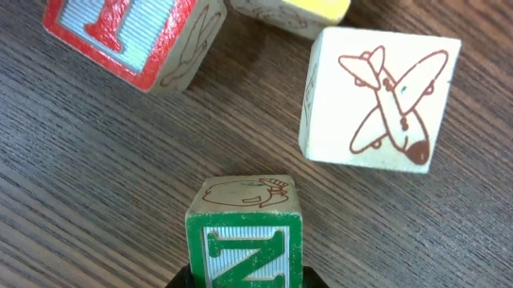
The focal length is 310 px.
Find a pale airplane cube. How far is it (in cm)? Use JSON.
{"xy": [377, 94], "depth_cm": 6.8}
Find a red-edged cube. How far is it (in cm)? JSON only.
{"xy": [120, 27], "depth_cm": 7.0}
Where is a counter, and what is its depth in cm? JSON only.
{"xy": [62, 208], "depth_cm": 11.8}
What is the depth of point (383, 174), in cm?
10.3
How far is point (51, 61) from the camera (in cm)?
10.3
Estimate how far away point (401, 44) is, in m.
0.065
